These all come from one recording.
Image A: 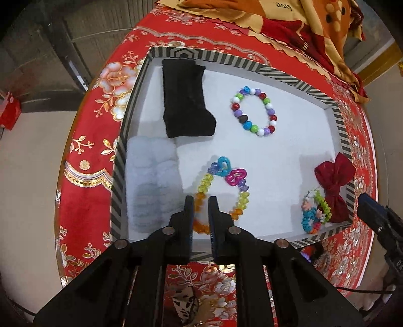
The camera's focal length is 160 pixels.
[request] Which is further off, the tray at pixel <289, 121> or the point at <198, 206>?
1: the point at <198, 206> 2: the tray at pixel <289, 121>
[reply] 2
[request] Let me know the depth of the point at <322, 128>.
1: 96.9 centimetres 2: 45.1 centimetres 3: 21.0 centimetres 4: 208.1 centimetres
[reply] 3
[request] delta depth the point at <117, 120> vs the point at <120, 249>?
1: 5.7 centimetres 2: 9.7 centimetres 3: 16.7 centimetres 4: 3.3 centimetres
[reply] 2
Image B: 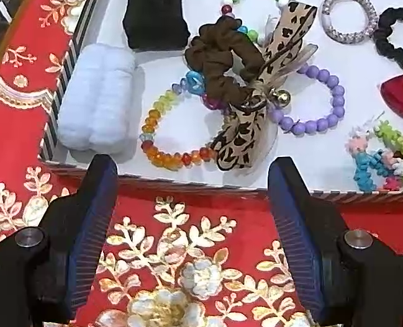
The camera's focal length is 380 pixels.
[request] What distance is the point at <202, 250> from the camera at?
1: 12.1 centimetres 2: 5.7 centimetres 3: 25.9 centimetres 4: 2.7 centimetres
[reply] 3
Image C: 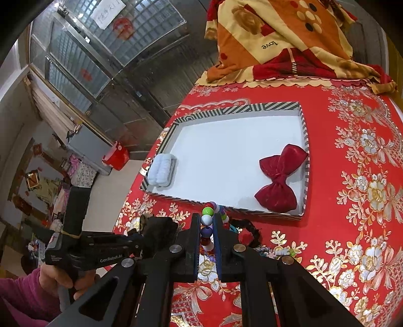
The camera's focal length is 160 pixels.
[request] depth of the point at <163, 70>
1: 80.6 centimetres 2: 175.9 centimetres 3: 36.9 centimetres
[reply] 1
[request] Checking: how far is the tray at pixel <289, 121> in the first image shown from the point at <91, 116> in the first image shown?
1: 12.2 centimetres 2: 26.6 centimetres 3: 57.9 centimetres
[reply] 2
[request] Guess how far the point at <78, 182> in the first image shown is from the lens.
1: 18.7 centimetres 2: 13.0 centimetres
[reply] 2
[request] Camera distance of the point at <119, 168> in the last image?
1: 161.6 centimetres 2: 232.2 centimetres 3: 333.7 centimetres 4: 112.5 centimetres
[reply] 2
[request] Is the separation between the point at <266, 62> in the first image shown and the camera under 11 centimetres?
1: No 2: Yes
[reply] 1
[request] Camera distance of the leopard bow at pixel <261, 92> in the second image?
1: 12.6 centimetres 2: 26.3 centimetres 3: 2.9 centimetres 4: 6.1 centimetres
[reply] 2
